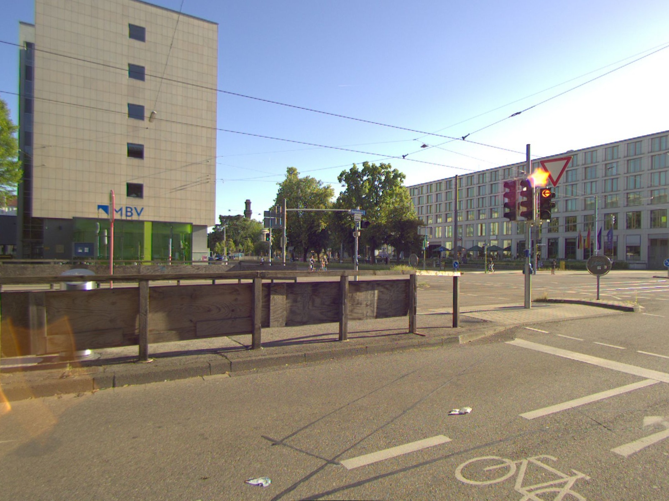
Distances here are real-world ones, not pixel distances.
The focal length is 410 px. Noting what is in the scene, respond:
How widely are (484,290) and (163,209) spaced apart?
30134mm

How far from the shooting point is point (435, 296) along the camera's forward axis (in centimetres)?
1432

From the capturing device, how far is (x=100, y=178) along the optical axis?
1369 inches

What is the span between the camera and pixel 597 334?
7.67 meters

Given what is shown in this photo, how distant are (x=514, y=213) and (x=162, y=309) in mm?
9450

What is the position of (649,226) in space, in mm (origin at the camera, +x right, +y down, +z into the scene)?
(55157, -4104, 71334)

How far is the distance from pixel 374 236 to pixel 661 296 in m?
53.9

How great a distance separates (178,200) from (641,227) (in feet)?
253

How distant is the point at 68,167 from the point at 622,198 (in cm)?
8555

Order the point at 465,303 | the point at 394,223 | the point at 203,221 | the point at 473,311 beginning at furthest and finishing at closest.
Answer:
the point at 394,223
the point at 203,221
the point at 465,303
the point at 473,311

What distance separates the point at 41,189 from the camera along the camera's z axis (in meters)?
32.8

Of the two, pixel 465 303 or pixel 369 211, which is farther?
pixel 369 211

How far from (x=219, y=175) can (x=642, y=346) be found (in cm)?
3555

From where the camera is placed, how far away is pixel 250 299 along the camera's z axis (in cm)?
572

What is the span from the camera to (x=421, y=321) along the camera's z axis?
833cm

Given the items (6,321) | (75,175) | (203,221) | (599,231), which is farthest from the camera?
(599,231)

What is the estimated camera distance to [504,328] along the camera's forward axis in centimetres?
805

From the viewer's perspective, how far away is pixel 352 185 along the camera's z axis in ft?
219

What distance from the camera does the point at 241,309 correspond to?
572 cm

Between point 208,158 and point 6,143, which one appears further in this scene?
point 208,158

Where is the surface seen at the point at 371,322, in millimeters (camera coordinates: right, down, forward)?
(712, 1362, 8003)

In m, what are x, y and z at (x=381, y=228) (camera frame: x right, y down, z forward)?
(7.22, -3.19, 62.66)

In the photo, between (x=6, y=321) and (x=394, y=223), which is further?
(x=394, y=223)
